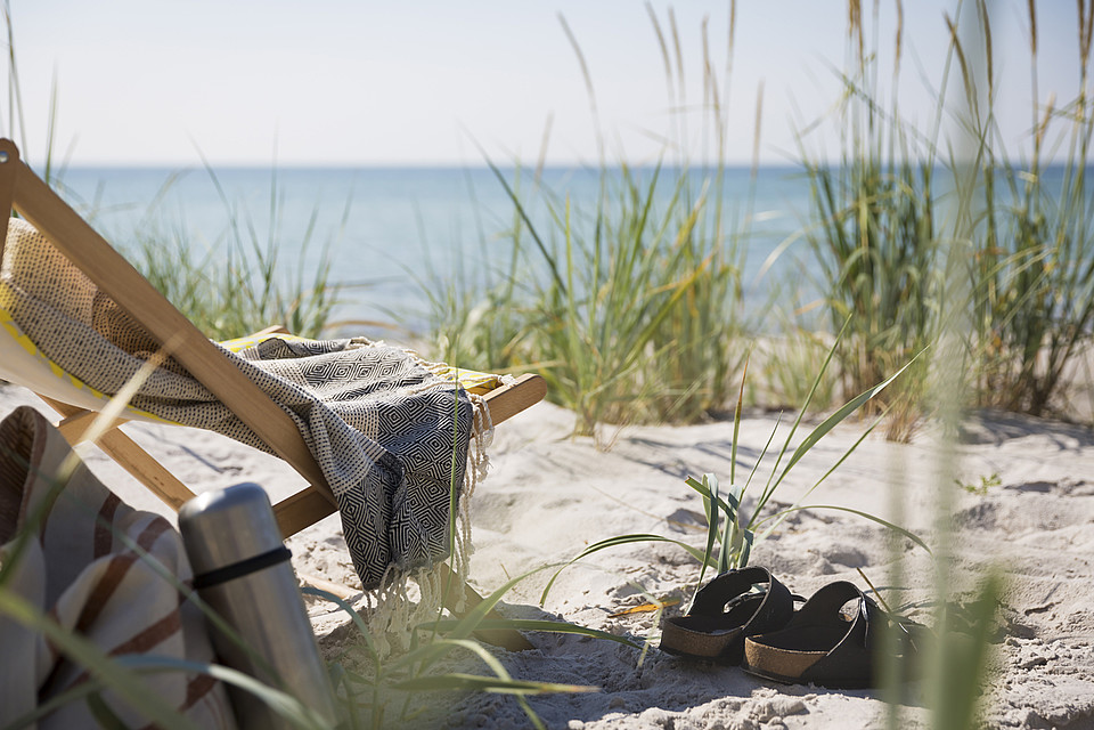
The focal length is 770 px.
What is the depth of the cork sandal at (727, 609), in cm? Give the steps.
Edge pixels: (667, 653), (768, 570)
Physical size across the line of sight ≈ 23.8 cm
Size in the image = √((768 - 667)² + (653 - 570)²) = 131 px
Distance = focal length · physical size / size in the image = 770 · 23.8 / 131 = 139.9 cm
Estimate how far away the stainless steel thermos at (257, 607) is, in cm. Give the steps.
Edge pixels: (214, 490), (287, 729)
Physical size across the line of sight ≈ 28.7 cm
Size in the image = √((287 - 214)² + (729 - 490)²) = 250 px
Distance = focal length · physical size / size in the image = 770 · 28.7 / 250 = 88.4 cm
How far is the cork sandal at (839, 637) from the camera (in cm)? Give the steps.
Edge pixels: (745, 640), (915, 660)
Physical size across the line of sight ≈ 28.3 cm
Size in the image = √((915 - 745)² + (660 - 640)²) = 171 px
Distance = focal length · physical size / size in the image = 770 · 28.3 / 171 = 127.4 cm
